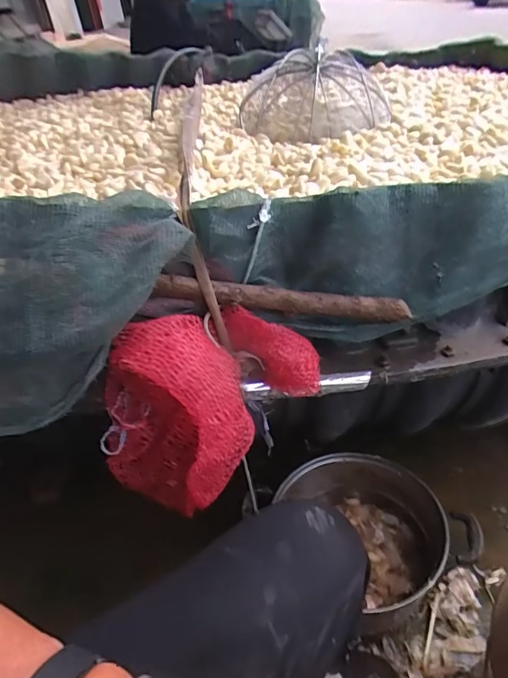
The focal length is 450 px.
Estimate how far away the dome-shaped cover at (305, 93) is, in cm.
95.9
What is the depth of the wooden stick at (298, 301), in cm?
48.2
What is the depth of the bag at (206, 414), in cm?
47.6
